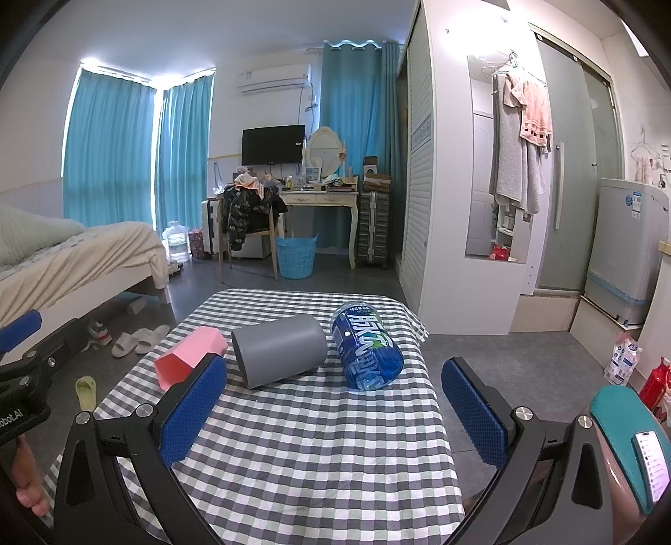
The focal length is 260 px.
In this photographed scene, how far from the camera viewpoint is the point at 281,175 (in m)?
2.653

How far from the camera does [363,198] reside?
224.4cm

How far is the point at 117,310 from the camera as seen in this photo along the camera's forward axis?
4.566 feet

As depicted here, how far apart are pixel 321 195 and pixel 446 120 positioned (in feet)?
4.803

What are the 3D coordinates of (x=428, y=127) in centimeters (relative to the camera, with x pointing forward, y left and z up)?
(112.9, -49.4, 81.7)

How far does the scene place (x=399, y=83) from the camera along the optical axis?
2.084 meters

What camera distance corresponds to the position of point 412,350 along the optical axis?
347 millimetres

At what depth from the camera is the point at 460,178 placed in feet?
3.415

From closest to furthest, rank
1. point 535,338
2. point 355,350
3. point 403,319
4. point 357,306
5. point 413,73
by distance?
point 355,350 → point 357,306 → point 403,319 → point 535,338 → point 413,73

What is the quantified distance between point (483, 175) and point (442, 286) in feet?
1.999

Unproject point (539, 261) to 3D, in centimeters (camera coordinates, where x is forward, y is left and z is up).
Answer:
(115.1, -117.5, 11.7)

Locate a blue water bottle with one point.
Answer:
(366, 350)

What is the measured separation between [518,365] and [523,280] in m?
0.485

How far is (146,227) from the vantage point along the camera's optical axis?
130.5 cm

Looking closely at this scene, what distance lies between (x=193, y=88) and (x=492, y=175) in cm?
381.0

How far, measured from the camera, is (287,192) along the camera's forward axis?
7.476 ft

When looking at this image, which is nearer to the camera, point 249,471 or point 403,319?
point 249,471

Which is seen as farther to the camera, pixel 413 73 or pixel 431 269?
pixel 413 73
